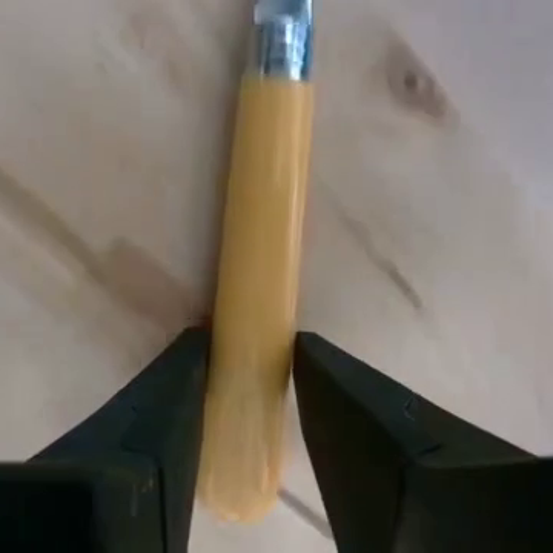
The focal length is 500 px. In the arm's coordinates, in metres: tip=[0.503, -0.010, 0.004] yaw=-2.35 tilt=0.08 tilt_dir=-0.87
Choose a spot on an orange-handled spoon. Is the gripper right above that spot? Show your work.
Orange-handled spoon: at (260, 231)
Where the gripper would land: (259, 356)
Gap right in the image ≈ -0.001 m
Gap up in the image ≈ 0.030 m
Image right, in the arm's axes = (cos(yaw), sin(yaw)) = (cos(-2.35), sin(-2.35)) = (-0.703, -0.711)
Image up, in the arm's axes = (-sin(yaw), cos(yaw)) = (0.711, -0.703)
Move = gap right · image right + gap up · image up = -0.001 · (-0.703, -0.711) + 0.030 · (0.711, -0.703) = (0.022, -0.020) m
New position = tip + move = (0.503, -0.010) + (0.022, -0.020) = (0.525, -0.030) m
Distance to move = √(0.022² + (-0.020)²) = 0.030 m
Lined up (within 0.02 m)? 0.030 ≥ 0.02, so no
